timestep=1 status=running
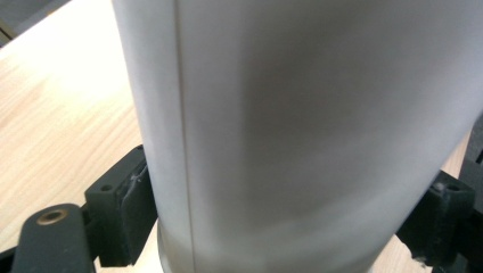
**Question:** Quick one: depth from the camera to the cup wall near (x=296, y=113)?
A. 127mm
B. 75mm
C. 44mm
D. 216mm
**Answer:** C. 44mm

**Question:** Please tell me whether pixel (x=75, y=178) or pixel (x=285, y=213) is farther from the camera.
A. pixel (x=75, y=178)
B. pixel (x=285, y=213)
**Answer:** A. pixel (x=75, y=178)

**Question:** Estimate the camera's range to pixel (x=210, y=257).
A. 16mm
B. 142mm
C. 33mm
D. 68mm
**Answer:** D. 68mm

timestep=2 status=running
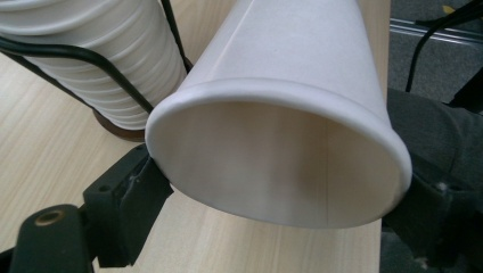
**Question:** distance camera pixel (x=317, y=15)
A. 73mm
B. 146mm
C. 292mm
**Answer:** A. 73mm

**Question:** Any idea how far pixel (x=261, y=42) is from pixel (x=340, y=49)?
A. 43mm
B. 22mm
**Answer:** B. 22mm

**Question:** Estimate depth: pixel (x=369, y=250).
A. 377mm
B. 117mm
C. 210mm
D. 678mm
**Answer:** C. 210mm

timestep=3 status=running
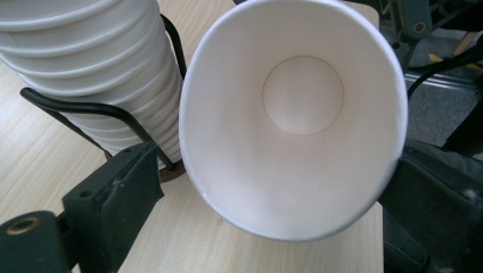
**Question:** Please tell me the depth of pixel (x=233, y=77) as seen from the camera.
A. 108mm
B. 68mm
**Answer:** A. 108mm

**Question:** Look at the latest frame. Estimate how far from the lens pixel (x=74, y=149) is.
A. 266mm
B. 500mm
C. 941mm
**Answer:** A. 266mm

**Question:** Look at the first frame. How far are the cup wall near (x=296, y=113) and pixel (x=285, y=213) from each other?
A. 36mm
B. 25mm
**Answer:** B. 25mm

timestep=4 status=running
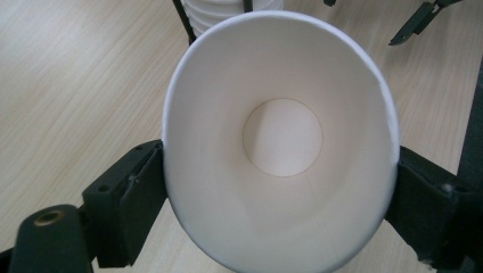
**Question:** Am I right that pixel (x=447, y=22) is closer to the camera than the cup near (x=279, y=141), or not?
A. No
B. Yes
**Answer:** A. No

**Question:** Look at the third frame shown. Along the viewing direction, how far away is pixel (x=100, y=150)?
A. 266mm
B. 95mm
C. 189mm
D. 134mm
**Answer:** A. 266mm

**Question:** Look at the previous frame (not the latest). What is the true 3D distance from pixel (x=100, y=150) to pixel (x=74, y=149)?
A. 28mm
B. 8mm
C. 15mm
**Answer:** A. 28mm

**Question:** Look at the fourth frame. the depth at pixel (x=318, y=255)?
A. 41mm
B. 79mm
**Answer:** B. 79mm

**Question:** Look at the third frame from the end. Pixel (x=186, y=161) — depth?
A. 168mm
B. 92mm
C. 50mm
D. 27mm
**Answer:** B. 92mm

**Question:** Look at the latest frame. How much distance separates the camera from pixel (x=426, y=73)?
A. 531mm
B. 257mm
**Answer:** B. 257mm

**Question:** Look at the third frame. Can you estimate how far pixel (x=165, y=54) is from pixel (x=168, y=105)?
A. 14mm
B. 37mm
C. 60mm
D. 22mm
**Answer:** B. 37mm

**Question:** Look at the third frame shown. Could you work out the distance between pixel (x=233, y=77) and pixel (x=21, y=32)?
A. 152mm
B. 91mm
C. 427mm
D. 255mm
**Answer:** B. 91mm

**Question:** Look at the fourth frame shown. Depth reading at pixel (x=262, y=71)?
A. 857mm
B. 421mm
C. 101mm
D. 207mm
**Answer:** C. 101mm

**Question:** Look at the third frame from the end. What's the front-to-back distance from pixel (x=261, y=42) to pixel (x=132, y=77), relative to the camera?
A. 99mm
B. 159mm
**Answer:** A. 99mm

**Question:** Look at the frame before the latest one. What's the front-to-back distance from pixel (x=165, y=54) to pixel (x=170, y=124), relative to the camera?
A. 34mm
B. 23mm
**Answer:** A. 34mm

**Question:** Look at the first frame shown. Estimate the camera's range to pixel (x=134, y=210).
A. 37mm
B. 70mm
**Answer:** B. 70mm

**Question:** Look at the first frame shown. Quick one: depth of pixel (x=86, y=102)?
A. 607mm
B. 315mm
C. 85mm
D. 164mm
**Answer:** B. 315mm

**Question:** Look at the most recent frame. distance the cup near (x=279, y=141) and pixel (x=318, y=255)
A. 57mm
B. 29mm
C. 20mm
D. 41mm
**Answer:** A. 57mm

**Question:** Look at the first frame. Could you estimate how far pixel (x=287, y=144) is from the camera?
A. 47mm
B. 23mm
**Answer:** A. 47mm

